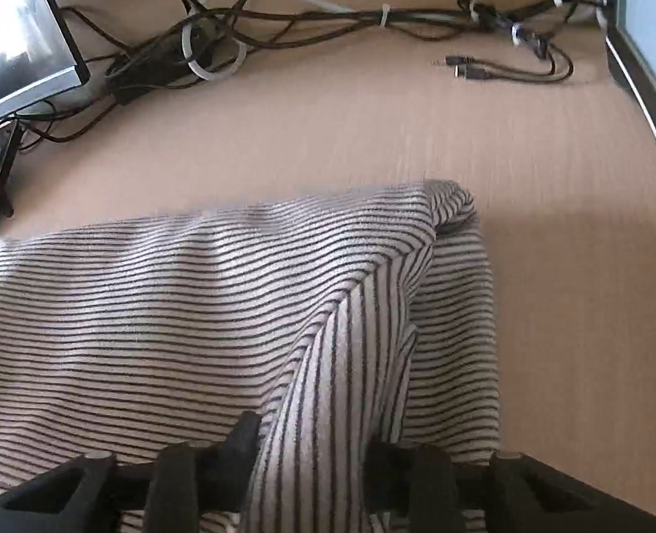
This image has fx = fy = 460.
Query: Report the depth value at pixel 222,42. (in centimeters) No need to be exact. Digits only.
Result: 44
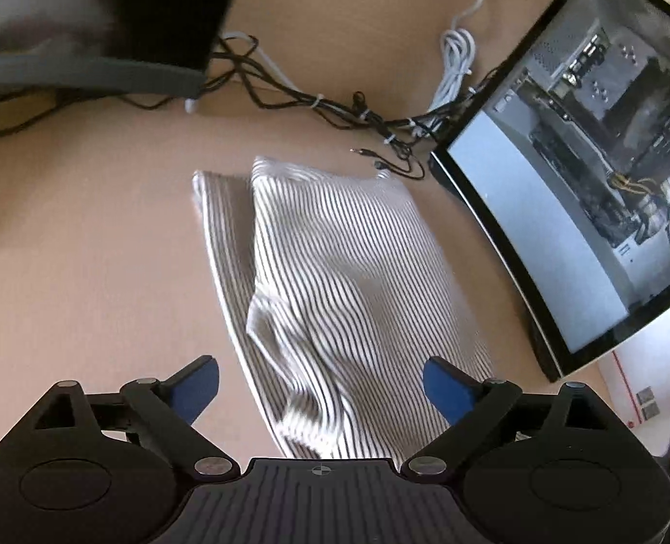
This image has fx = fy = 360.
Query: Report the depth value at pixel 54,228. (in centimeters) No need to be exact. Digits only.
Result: 21
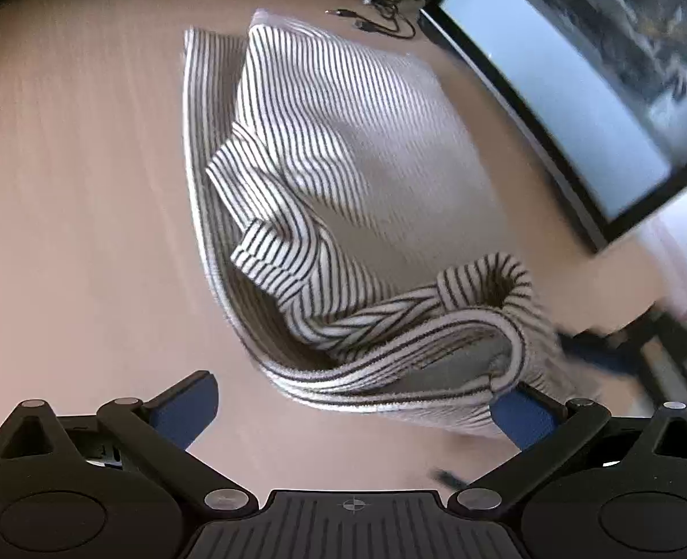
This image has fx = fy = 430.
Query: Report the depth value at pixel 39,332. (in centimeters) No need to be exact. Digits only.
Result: 17
